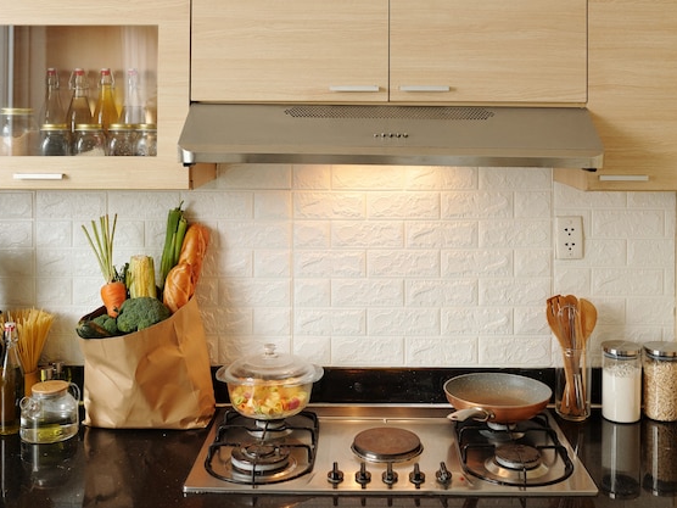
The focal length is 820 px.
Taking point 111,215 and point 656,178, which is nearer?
point 656,178

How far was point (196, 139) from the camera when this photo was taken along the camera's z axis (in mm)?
1800

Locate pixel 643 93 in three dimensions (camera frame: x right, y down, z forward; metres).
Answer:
(0.70, -0.37, 1.89)

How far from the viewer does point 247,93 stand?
1887 mm

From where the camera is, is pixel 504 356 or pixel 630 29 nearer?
pixel 630 29

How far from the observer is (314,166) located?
2.26 meters

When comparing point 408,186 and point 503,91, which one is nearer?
point 503,91

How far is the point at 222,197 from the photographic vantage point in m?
2.28

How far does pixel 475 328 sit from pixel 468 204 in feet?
1.14

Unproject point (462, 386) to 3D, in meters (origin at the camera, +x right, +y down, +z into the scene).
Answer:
(0.34, 0.36, 2.23)

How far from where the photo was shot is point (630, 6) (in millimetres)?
1874

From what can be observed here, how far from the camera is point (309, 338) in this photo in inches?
90.6

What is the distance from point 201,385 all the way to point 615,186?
1.15m

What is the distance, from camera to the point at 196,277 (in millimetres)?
2223

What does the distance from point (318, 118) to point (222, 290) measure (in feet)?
2.16

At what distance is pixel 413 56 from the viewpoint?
1.87 meters

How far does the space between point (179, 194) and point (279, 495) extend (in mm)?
908

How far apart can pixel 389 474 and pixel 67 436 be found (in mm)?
828

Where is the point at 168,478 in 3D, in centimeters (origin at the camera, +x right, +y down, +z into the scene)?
(-38, 50, 185)

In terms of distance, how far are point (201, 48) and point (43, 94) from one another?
1.31 ft

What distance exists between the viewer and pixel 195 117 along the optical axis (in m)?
1.86
